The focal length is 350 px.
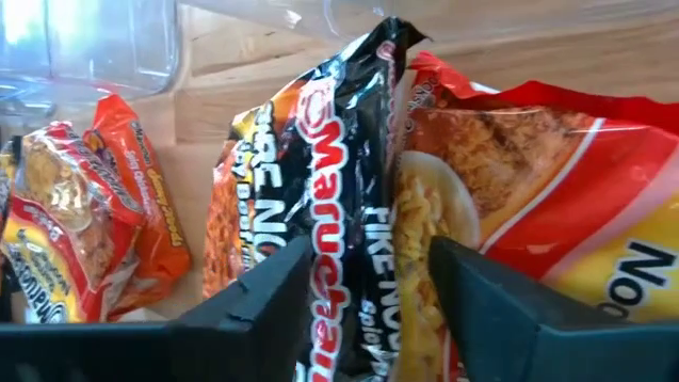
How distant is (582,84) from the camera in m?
0.10

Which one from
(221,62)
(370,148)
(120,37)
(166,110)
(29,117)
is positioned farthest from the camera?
(29,117)

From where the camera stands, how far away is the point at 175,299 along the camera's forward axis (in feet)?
0.77

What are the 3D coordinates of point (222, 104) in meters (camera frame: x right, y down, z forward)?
(-0.065, -0.048, 0.192)

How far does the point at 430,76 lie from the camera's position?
0.332 ft

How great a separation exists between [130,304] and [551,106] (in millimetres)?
253

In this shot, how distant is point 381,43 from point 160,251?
193mm

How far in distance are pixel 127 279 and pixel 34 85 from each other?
10.30 inches

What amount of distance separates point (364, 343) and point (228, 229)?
2.56 inches

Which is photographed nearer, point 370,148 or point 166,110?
point 370,148

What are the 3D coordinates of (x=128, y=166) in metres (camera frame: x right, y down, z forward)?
(-0.134, -0.015, 0.221)

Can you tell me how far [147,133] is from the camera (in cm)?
23.6

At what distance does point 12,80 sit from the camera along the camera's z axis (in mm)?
372

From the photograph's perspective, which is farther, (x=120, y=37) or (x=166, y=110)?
(x=120, y=37)

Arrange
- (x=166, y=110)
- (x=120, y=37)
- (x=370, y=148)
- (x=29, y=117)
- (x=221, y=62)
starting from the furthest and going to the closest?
(x=29, y=117), (x=120, y=37), (x=166, y=110), (x=221, y=62), (x=370, y=148)

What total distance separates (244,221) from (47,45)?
0.34 meters

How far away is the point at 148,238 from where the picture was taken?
21.6cm

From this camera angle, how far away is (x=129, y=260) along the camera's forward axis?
8.40 inches

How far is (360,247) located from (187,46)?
0.18m

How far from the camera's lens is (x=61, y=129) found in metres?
0.23

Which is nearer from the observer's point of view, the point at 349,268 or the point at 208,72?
the point at 349,268

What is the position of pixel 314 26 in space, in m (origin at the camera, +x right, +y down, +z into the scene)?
(-0.011, -0.073, 0.154)

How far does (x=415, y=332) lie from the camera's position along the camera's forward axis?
96 mm
